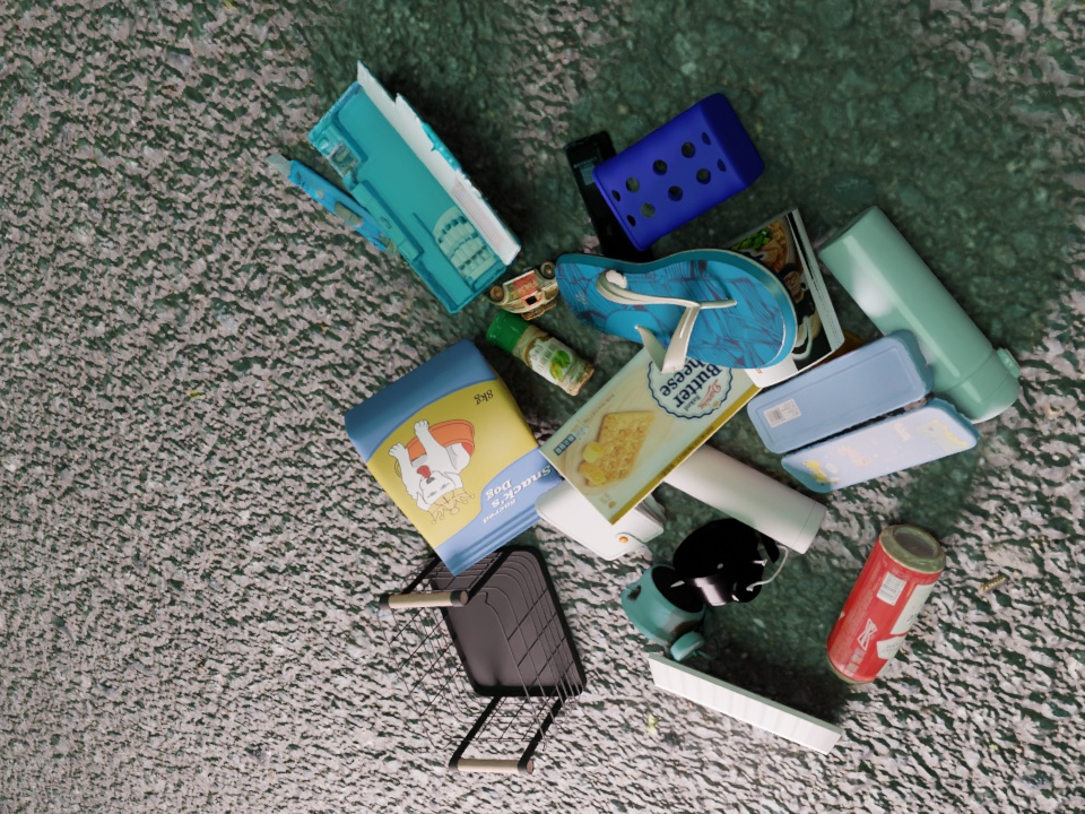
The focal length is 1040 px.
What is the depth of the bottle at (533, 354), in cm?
105.0
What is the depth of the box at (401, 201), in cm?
99.5
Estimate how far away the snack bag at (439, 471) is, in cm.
107.0
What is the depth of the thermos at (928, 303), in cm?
89.2
